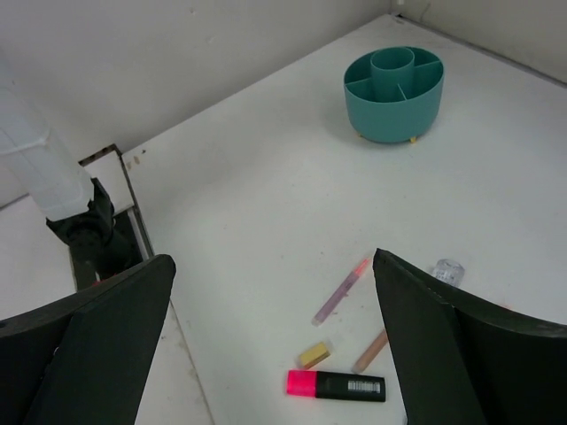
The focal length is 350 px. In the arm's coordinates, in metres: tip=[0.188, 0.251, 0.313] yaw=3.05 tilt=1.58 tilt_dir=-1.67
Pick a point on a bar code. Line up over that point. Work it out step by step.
Bar code: pixel (355, 385)
Where the gripper would land: (343, 408)
Error right in the picture: about 0.017 m
Error up in the picture: about 0.019 m
Picture right, in the arm's axes = (cos(yaw), sin(yaw)) = (cos(3.05), sin(3.05)) = (-0.996, 0.091)
Picture up, in the arm's axes = (-sin(yaw), cos(yaw)) = (-0.091, -0.996)
Move = error right * picture right + error up * picture up = 0.017 * (-0.996, 0.091) + 0.019 * (-0.091, -0.996) = (-0.019, -0.017) m
Target = tip + move = (0.188, 0.251) + (-0.019, -0.017) = (0.169, 0.234) m
Distance to move = sqrt((-0.019)^2 + (-0.017)^2) = 0.025 m
Lined up before moving (within 0.02 m)? 0.025 >= 0.02, so no
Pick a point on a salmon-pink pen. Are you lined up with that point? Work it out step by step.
Salmon-pink pen: pixel (351, 279)
Where the gripper would land: (343, 408)
Error right in the picture: about 0.028 m
Error up in the picture: about 0.146 m
Picture right, in the arm's axes = (cos(yaw), sin(yaw)) = (cos(3.05), sin(3.05)) = (-0.996, 0.091)
Picture up, in the arm's axes = (-sin(yaw), cos(yaw)) = (-0.091, -0.996)
Move = error right * picture right + error up * picture up = 0.028 * (-0.996, 0.091) + 0.146 * (-0.091, -0.996) = (-0.041, -0.143) m
Target = tip + move = (0.188, 0.251) + (-0.041, -0.143) = (0.147, 0.108) m
Distance to move = sqrt((-0.041)^2 + (-0.143)^2) = 0.149 m
Lined up (within 0.02 m)? 0.149 >= 0.02, so no
